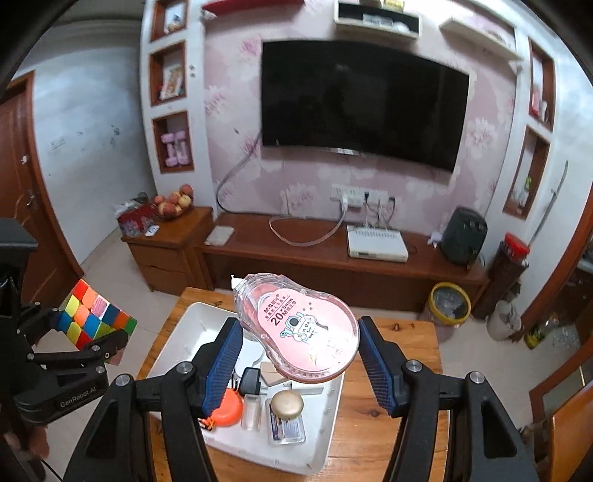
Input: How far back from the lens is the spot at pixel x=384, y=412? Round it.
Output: about 0.34 metres
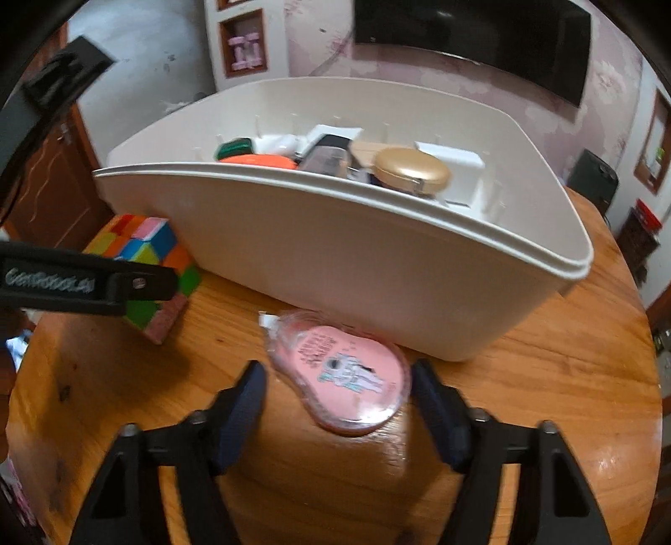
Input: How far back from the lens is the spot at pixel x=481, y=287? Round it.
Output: about 0.07 metres
